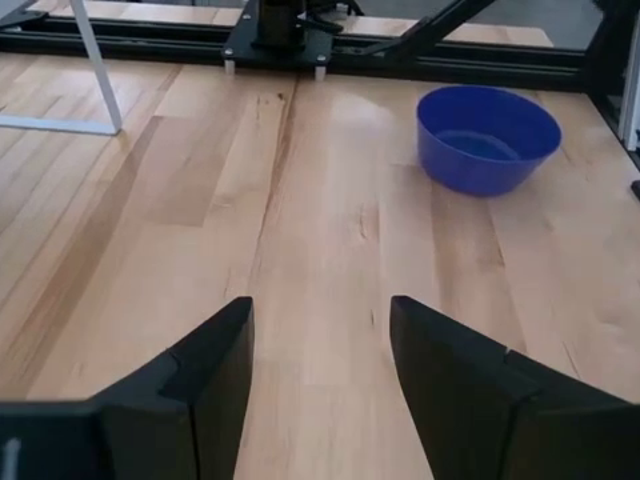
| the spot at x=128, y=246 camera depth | 31.5 cm |
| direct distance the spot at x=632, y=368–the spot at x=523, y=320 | 6.6 cm |
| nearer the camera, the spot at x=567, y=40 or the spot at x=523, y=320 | The spot at x=523, y=320 |
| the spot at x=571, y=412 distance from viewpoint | 5.2 cm |
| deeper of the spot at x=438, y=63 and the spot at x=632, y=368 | The spot at x=438, y=63 |
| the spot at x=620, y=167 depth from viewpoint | 42.5 cm |
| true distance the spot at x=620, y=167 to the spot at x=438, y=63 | 21.7 cm |
